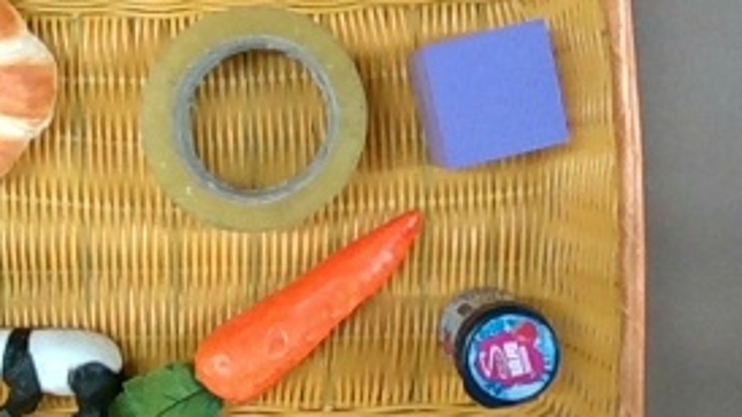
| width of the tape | 11 centimetres |
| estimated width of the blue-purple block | 7 centimetres |
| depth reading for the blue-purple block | 51 centimetres |
